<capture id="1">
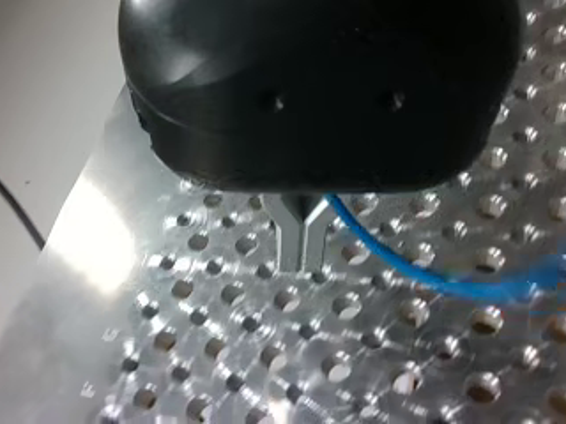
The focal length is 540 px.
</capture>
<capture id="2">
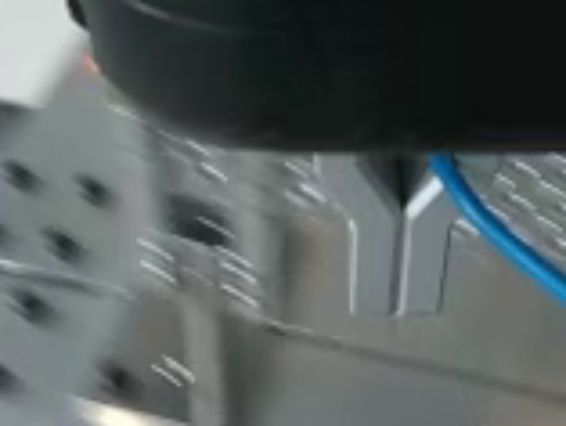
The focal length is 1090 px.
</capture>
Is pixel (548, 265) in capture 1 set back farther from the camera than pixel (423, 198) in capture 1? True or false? False.
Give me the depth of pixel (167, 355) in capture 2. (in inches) Pixel (167, 355) in capture 2 sits about 14.4 inches away.
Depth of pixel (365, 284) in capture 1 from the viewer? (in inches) I'd say 6.8 inches.
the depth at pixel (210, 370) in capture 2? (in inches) About 14.2 inches.
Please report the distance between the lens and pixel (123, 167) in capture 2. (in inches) It's roughly 17.2 inches from the lens.
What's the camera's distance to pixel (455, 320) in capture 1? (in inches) Close to 6.2 inches.
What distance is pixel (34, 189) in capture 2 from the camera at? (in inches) About 16.8 inches from the camera.
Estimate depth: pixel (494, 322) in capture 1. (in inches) The camera is 6.1 inches from pixel (494, 322) in capture 1.
